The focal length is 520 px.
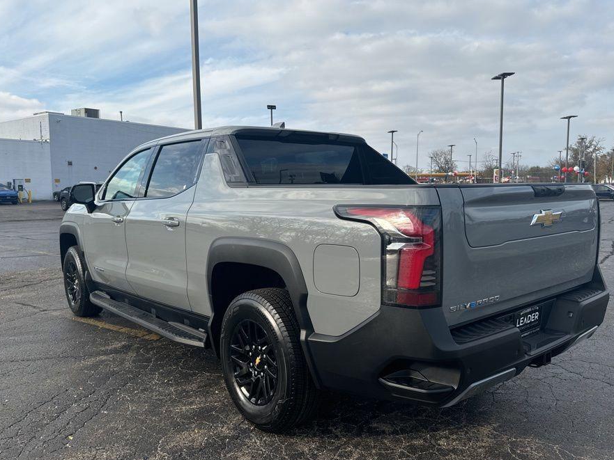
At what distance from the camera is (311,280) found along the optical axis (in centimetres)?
280

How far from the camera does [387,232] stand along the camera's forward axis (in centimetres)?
247

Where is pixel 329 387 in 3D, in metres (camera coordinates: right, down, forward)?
(0.13, 0.86, 2.83)

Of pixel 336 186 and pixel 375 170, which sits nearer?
pixel 336 186

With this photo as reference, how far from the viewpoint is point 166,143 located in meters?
4.47

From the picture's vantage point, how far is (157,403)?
3667 mm

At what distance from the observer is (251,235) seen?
3.20 metres

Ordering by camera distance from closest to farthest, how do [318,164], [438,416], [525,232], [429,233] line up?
1. [429,233]
2. [525,232]
3. [438,416]
4. [318,164]

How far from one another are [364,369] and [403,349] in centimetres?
26

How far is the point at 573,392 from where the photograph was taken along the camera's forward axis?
3.77 metres

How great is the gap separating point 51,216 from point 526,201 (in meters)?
27.9

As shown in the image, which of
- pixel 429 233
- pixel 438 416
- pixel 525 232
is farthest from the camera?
pixel 438 416

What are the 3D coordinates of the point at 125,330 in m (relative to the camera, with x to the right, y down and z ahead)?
(-1.90, 1.05, 5.50)

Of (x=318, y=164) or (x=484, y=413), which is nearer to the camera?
(x=484, y=413)

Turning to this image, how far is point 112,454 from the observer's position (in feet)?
9.83

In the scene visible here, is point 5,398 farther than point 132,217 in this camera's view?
No

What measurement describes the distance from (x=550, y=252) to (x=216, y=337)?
226 centimetres

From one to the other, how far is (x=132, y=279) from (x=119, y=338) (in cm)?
99

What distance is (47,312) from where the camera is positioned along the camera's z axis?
6317mm

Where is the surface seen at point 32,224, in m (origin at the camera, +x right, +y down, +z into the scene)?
(-11.28, -0.23, 21.71)

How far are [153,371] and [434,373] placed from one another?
2639 mm

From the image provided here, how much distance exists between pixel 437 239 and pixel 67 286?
16.8ft

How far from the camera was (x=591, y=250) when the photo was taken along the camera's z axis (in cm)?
356
